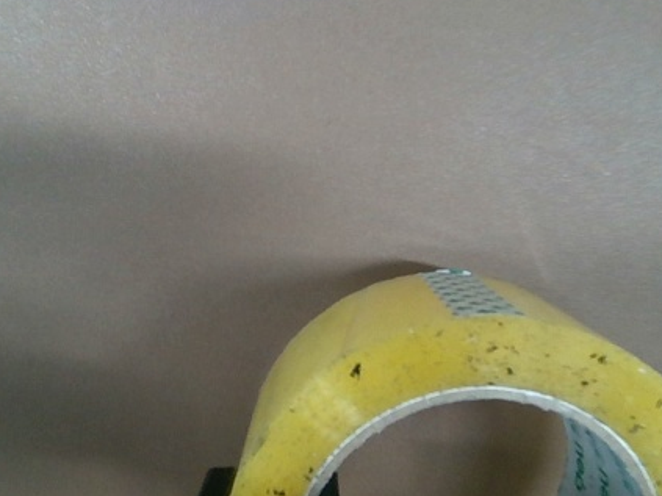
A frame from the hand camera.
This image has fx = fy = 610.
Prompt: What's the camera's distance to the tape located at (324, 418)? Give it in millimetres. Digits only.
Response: 120

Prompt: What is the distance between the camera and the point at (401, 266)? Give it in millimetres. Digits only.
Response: 192

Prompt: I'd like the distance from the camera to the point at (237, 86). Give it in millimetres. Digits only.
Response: 188

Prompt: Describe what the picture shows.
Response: A roll of yellowish tape with dark specks on its side sits against a plain brownish-grey surface, partly cut off by the photo's edges.

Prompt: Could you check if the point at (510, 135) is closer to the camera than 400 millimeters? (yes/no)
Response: yes

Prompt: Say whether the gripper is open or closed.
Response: I can't tell, because too little of the gripper is visible in the photo.

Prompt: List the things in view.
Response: Roll of tape, brownish-grey surface, small dark parts at the bottom edge

